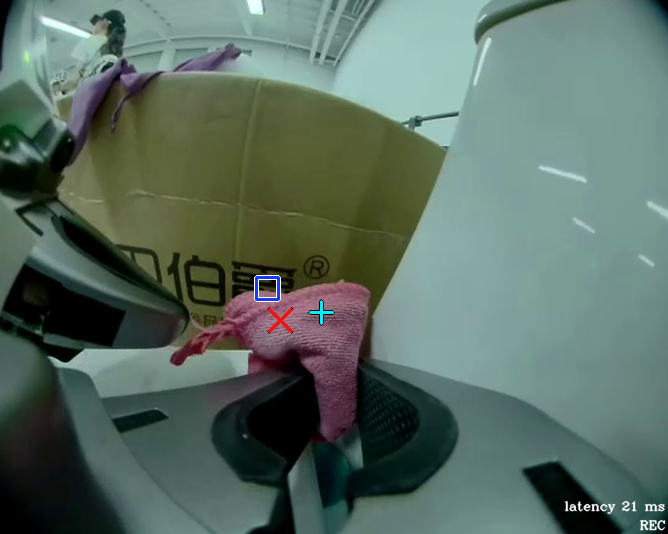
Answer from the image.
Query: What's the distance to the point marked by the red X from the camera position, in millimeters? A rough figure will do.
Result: about 91 mm
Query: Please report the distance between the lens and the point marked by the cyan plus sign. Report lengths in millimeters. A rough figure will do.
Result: about 91 mm
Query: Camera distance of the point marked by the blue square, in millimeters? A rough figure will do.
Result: about 230 mm
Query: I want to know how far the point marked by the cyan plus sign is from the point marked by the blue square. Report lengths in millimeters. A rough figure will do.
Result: about 161 mm
